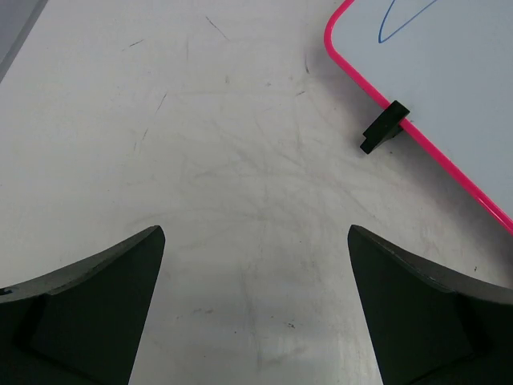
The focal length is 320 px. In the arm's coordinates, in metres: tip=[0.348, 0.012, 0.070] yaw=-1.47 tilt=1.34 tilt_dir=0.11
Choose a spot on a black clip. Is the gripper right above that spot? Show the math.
Black clip: pixel (383, 128)
Spot straight below the gripper: (257, 265)
Gap right in the image ≈ 0.086 m
Gap up in the image ≈ 0.087 m
Image right, in the arm's axes = (cos(yaw), sin(yaw)) = (cos(-1.47), sin(-1.47)) = (0.101, -0.995)
Image up, in the arm's axes = (-sin(yaw), cos(yaw)) = (0.995, 0.101)
Move = gap right × image right + gap up × image up = 0.086 × (0.101, -0.995) + 0.087 × (0.995, 0.101) = (0.095, -0.077) m
Target = tip + move = (0.348, 0.012) + (0.095, -0.077) = (0.443, -0.065) m
Distance to move = √(0.095² + (-0.077)²) = 0.122 m
Lined up (within 0.02 m)? 0.122 ≥ 0.02, so no
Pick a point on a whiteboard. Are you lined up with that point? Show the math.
Whiteboard: pixel (437, 56)
Spot straight below the gripper: (257, 265)
Gap right in the image ≈ 0.120 m
Gap up in the image ≈ 0.127 m
Image right, in the arm's axes = (cos(yaw), sin(yaw)) = (cos(-1.47), sin(-1.47)) = (0.101, -0.995)
Image up, in the arm's axes = (-sin(yaw), cos(yaw)) = (0.995, 0.101)
Move = gap right × image right + gap up × image up = 0.120 × (0.101, -0.995) + 0.127 × (0.995, 0.101) = (0.138, -0.107) m
Target = tip + move = (0.348, 0.012) + (0.138, -0.107) = (0.486, -0.095) m
Distance to move = √(0.138² + (-0.107)²) = 0.175 m
Lined up (within 0.02 m)? 0.175 ≥ 0.02, so no
